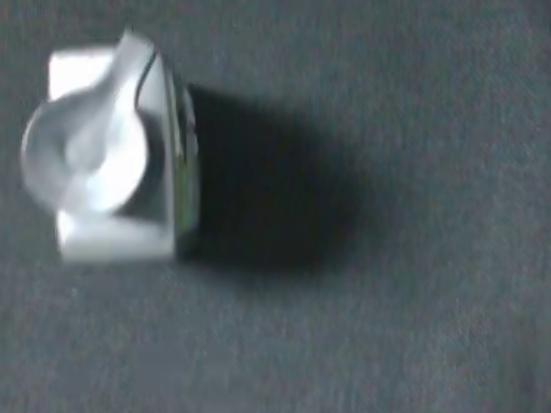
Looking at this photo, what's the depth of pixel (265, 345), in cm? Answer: Approximately 36.0 cm.
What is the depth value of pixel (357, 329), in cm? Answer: Depth: 36.0 cm.
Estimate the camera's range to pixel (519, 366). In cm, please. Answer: Roughly 36.1 cm from the viewpoint.
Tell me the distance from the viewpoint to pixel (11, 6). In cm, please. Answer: It's roughly 35.6 cm from the lens.
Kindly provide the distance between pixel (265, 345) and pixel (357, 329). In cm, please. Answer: Roughly 3.7 cm in a straight line.
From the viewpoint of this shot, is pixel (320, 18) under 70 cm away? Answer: Yes.
